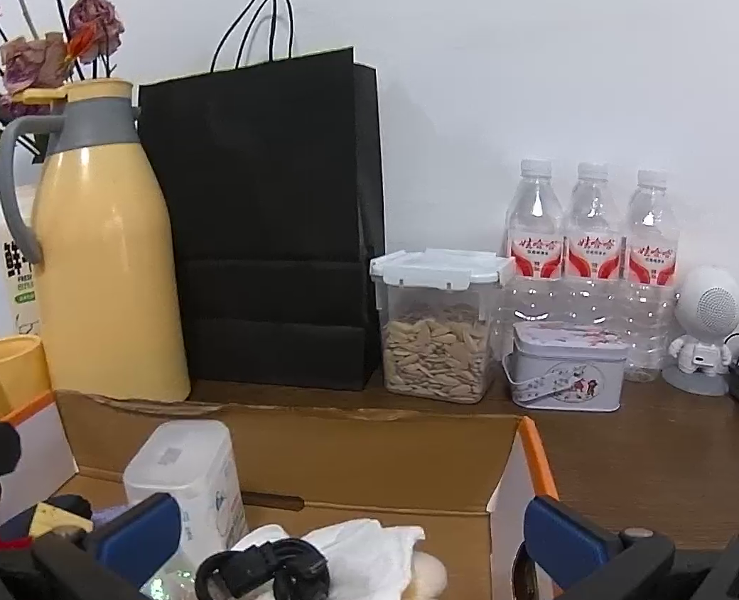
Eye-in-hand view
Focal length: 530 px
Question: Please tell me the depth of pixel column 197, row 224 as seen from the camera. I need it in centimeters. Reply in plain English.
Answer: Close to 54 cm.

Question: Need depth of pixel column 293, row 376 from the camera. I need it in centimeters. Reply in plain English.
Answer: That's 53 cm.

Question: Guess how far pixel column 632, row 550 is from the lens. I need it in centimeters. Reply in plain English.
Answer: Pixel column 632, row 550 sits about 8 cm away.

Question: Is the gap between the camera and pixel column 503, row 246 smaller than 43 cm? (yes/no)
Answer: No

